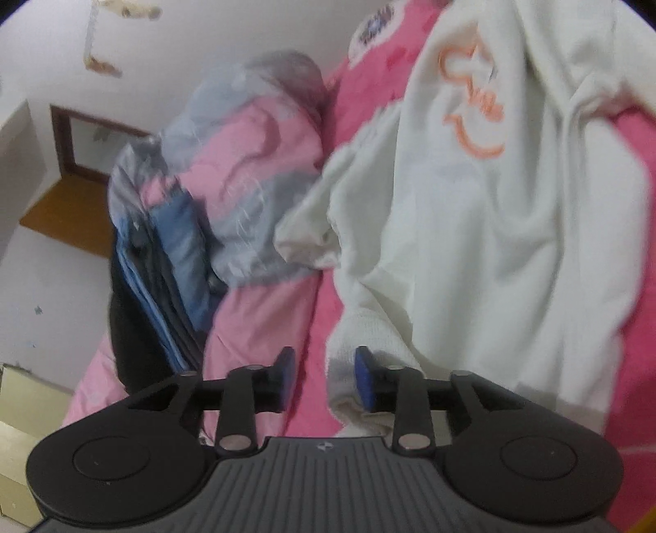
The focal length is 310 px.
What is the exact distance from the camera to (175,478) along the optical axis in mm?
43

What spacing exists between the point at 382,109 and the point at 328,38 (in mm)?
1113

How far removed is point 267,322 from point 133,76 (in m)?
1.735

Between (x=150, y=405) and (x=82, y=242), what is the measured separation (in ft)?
7.496

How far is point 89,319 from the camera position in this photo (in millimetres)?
1629

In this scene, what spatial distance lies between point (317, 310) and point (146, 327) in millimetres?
248

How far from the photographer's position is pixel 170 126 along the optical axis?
56.1 cm

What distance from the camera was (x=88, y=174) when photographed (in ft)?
6.047

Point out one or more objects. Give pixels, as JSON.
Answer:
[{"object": "wooden ledge", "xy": [66, 213]}]

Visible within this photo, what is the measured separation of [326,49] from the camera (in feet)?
3.561

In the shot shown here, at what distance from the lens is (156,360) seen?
1.212 feet

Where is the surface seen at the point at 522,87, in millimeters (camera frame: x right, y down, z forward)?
(117, -117, 127)

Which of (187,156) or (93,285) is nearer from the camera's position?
(187,156)

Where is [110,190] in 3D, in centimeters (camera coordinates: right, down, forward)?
(-47.6, -20.2, 52.9)

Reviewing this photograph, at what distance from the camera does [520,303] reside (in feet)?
0.456

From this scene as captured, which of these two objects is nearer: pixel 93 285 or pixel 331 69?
pixel 331 69

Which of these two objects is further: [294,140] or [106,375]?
[106,375]

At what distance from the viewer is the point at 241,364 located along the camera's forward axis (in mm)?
335
